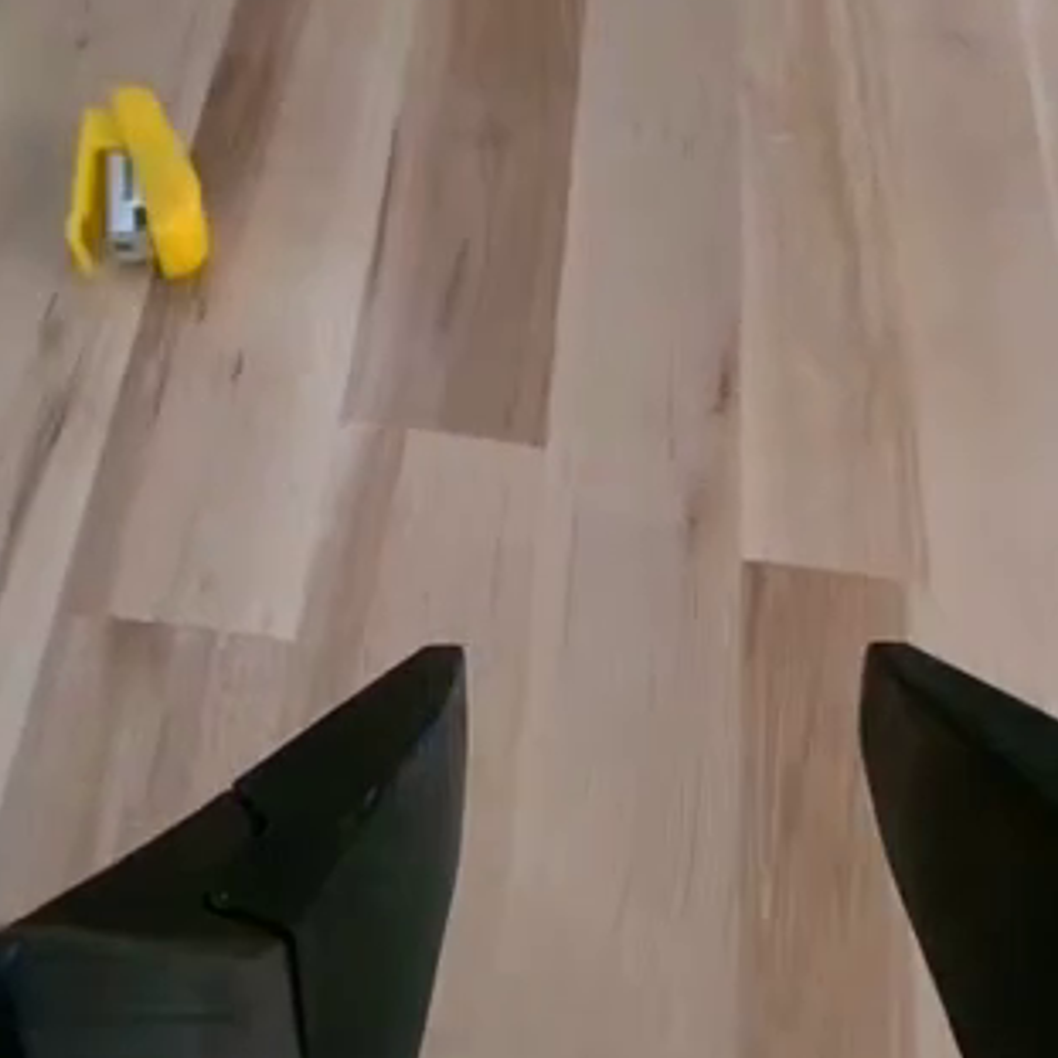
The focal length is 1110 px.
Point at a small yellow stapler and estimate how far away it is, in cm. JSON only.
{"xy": [134, 222], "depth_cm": 22.7}
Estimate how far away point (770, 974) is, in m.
0.202
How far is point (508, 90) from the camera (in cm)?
28.0
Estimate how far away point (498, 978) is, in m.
0.192
